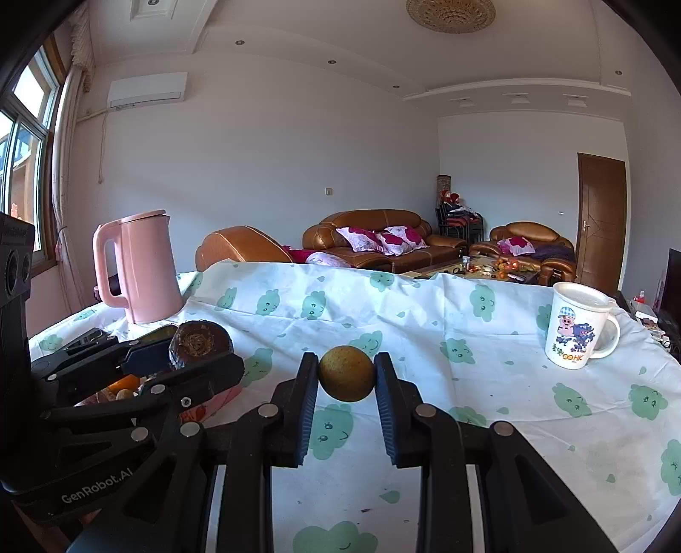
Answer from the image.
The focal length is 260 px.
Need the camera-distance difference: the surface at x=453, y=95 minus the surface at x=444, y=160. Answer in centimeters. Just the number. -122
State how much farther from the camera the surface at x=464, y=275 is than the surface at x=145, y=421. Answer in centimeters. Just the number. 175
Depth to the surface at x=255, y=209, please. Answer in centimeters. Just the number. 247
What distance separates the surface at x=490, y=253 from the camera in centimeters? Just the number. 299
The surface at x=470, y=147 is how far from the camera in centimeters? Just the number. 367
